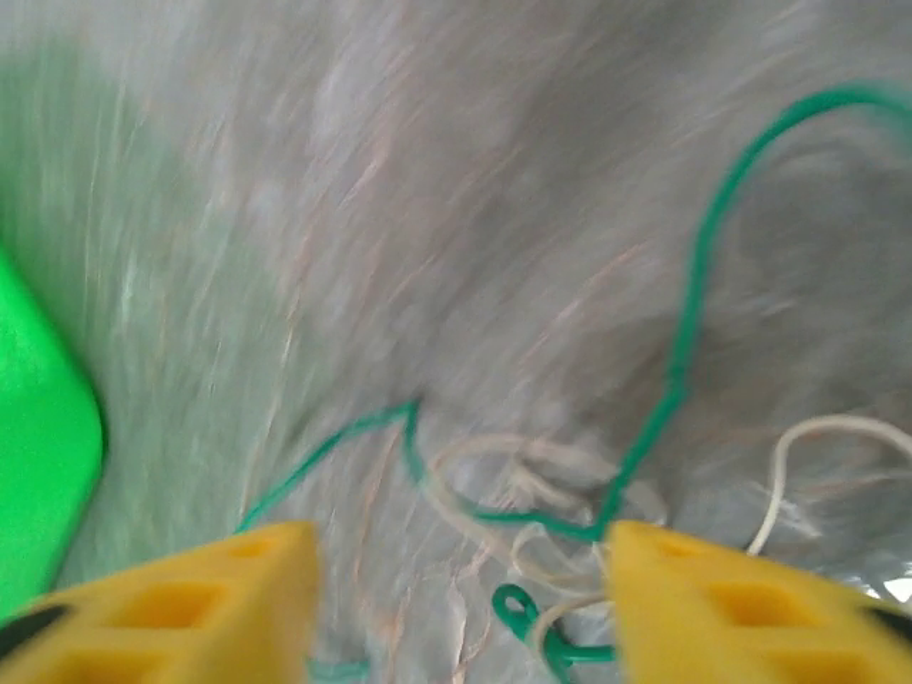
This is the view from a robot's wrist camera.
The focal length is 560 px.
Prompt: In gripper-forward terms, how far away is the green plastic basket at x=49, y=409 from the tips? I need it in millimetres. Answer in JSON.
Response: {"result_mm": 120}

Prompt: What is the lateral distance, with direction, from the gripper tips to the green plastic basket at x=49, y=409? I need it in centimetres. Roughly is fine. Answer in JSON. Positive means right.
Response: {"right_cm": -17}

